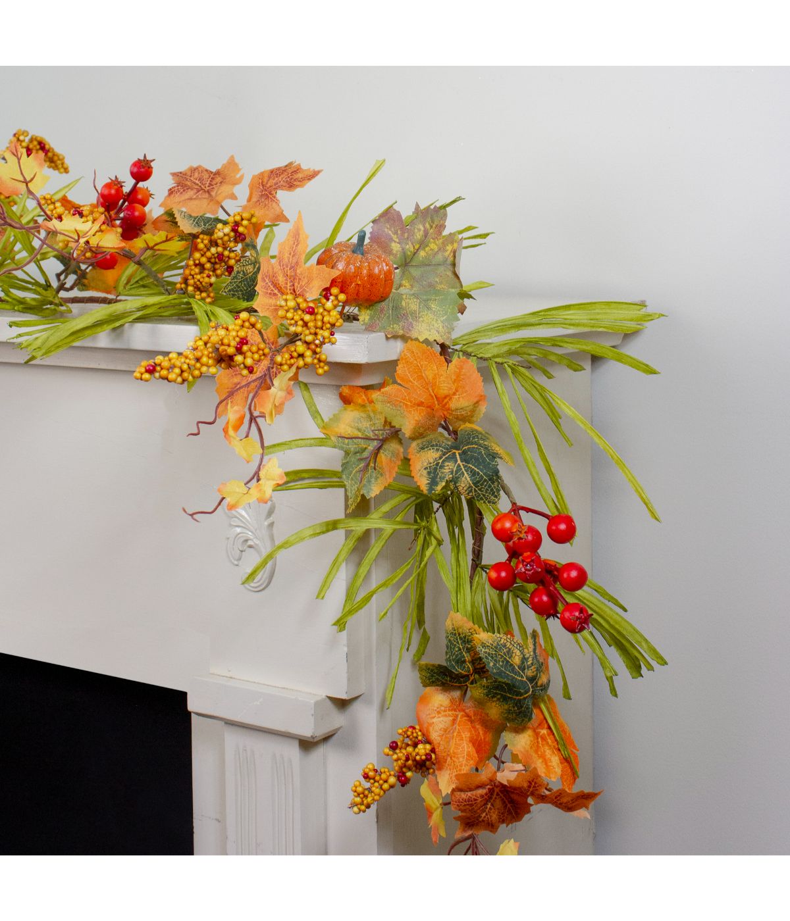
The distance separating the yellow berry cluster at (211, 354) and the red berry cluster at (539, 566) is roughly 0.29 metres.
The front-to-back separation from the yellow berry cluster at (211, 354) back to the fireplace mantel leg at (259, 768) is 0.22 metres.
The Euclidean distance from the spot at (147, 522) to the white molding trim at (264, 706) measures 0.21 metres.
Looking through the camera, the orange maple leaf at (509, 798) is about 1.16 metres away.
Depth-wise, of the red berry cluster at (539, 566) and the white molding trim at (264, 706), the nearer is the red berry cluster.
